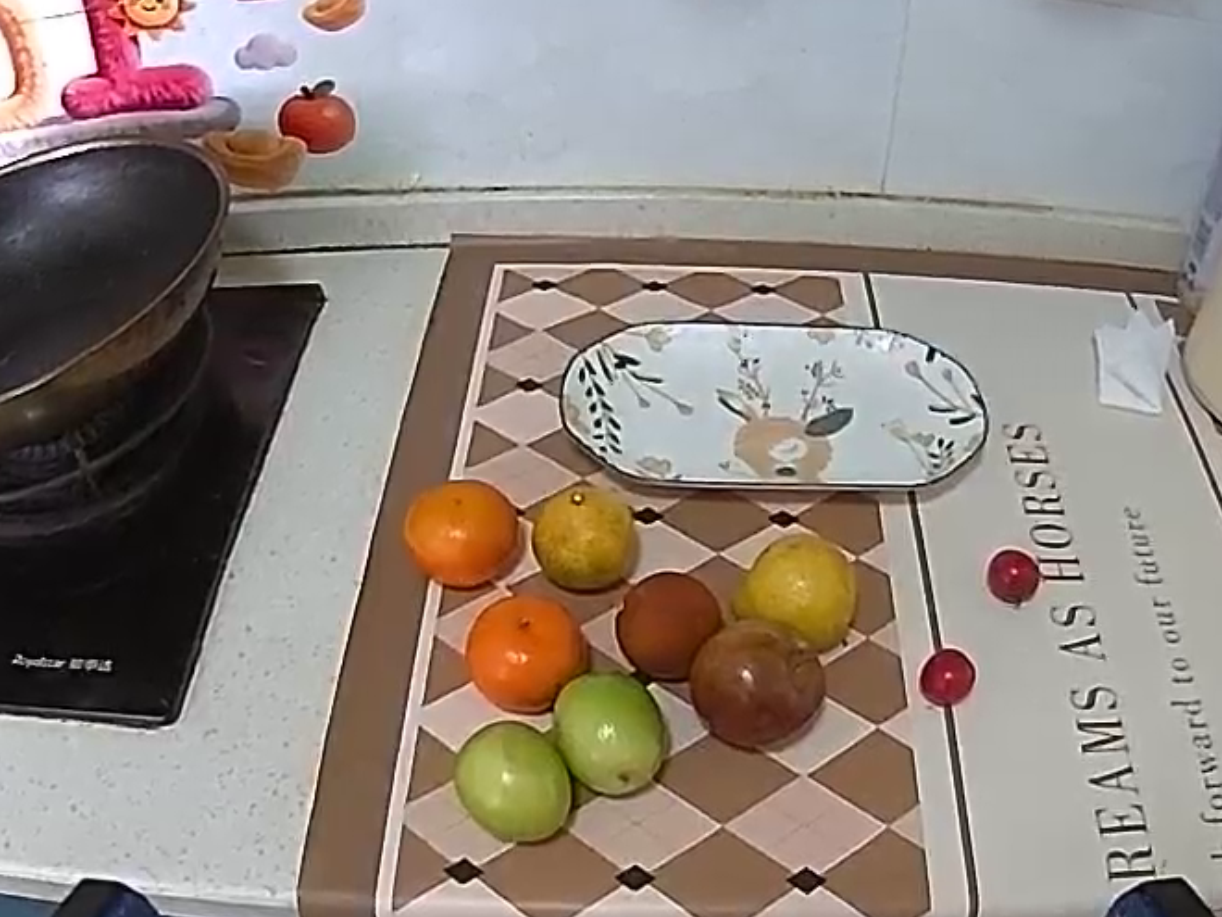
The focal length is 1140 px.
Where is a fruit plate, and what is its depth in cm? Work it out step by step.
Pixel: (708, 404)
Opposite edges: (561, 402), (983, 408)
Size in pixels = sqrt((983 - 561)^2 + (408 - 402)^2) = 422 px
Real size: about 28.3 cm
Depth = focal length * real size / size in pixels = 1140 * 28.3 / 422 = 76.5 cm
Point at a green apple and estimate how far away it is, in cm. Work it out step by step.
Pixel: (604, 721)
Opposite edges: (595, 673), (625, 793)
Size in pixels = sqrt((625 - 595)^2 + (793 - 673)^2) = 124 px
Real size: about 6.1 cm
Depth = focal length * real size / size in pixels = 1140 * 6.1 / 124 = 56.1 cm
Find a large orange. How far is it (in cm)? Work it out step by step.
Pixel: (460, 528)
Opposite edges: (404, 534), (517, 534)
Size in pixels = 517 - 404 = 113 px
Real size: about 6.5 cm
Depth = focal length * real size / size in pixels = 1140 * 6.5 / 113 = 65.6 cm
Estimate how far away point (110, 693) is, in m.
0.603
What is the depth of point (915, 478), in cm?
70.1
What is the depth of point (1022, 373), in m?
0.795
